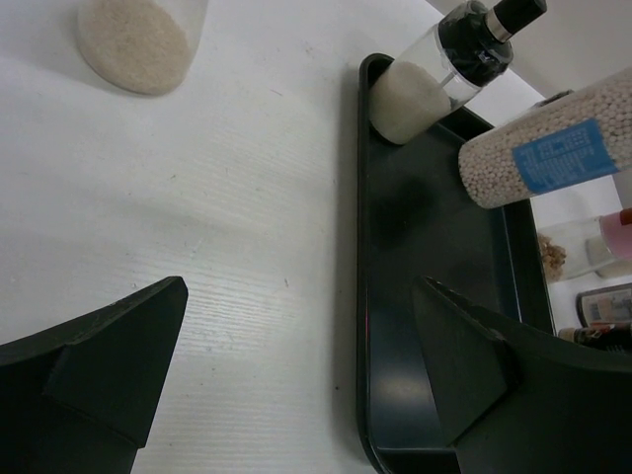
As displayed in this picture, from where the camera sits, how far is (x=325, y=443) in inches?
8.88

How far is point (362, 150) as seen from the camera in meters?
0.295

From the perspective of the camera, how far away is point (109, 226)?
0.648ft

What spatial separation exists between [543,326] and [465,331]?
335 mm

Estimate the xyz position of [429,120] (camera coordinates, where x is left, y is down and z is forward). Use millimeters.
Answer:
(-102, -102, 323)

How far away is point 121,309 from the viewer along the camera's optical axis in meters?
0.108

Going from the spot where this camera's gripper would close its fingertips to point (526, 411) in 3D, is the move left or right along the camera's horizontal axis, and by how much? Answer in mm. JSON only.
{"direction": "right", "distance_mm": 44}

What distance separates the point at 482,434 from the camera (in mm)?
88

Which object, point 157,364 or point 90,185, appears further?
point 90,185

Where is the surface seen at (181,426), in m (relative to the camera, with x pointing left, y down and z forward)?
(0.062, 0.090, 0.187)

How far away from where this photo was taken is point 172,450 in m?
0.182

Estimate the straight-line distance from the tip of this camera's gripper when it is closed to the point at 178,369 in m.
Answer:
0.090

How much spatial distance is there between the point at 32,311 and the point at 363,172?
0.219 m

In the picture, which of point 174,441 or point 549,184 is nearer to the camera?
point 174,441

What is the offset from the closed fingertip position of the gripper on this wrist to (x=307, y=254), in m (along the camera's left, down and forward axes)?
(-0.004, -0.009, 0.112)

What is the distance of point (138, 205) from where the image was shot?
0.209 metres

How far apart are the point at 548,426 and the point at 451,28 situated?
0.285 m

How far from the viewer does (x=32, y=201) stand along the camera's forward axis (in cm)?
18.2

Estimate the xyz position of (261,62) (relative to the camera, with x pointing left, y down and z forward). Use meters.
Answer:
(0.037, -0.138, 0.295)

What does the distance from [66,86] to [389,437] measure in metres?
0.285

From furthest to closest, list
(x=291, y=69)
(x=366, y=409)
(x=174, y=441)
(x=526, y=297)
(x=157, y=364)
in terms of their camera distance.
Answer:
(x=526, y=297) > (x=291, y=69) > (x=366, y=409) > (x=174, y=441) > (x=157, y=364)

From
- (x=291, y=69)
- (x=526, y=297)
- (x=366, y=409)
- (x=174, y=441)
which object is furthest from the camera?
(x=526, y=297)

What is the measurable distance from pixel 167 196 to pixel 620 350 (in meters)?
0.428

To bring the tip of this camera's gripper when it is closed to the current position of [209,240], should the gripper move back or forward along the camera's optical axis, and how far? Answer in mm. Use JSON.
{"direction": "forward", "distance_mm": 76}

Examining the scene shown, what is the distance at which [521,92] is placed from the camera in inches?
22.97

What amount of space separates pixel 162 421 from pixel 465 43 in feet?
0.988

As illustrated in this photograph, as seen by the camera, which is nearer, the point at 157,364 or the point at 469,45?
the point at 157,364
